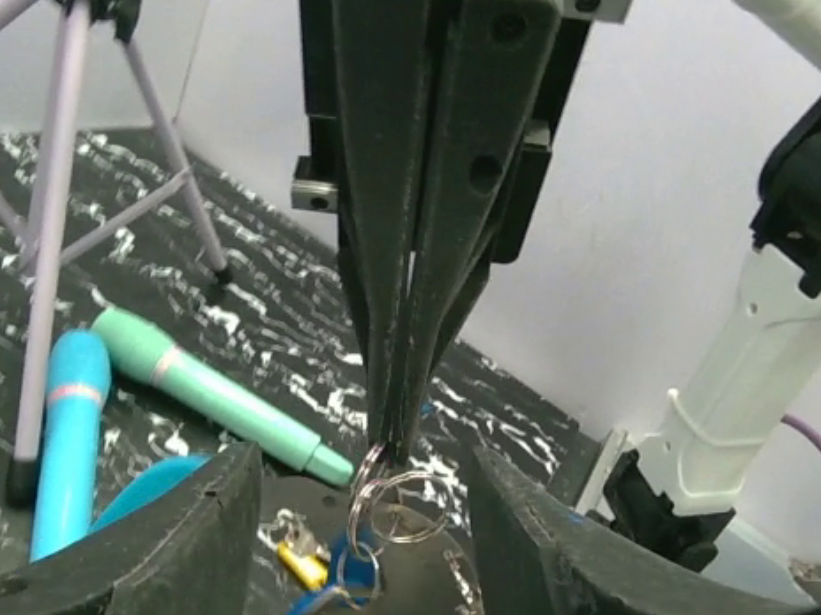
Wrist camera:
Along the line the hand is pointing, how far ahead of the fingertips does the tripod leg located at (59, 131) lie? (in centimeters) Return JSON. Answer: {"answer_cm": 30.6}
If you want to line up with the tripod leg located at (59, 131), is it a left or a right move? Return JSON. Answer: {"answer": "left"}
